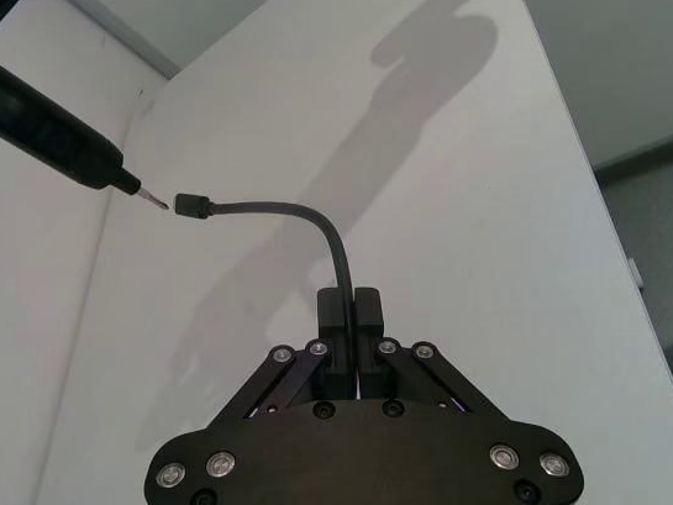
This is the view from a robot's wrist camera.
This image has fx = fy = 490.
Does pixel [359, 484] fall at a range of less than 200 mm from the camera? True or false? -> true
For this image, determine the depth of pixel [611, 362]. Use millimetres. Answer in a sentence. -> The camera is separated from pixel [611, 362] by 231 mm.
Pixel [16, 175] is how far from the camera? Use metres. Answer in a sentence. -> Pixel [16, 175] lies at roughly 0.596 m from the camera.
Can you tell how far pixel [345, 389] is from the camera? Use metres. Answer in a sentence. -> The camera sees pixel [345, 389] at a depth of 0.155 m.
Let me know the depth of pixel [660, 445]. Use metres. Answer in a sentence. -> The distance from the camera to pixel [660, 445] is 0.206 m.
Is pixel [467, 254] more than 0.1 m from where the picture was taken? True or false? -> true
